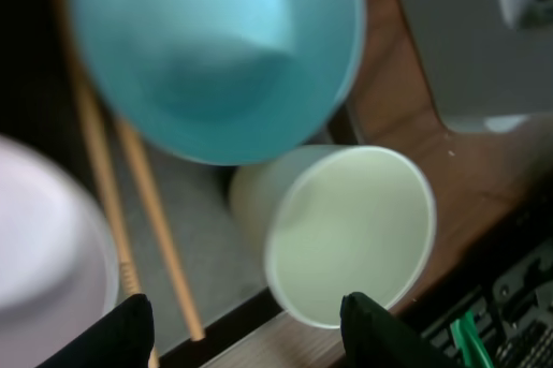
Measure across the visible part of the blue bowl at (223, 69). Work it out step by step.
Physical size ≈ 10.7 cm
Opposite edges: (93, 79), (352, 79)
Size in the image = 352 − 93 = 259 px
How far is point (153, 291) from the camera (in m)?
0.20
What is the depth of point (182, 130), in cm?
15.8
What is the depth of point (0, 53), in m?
0.15
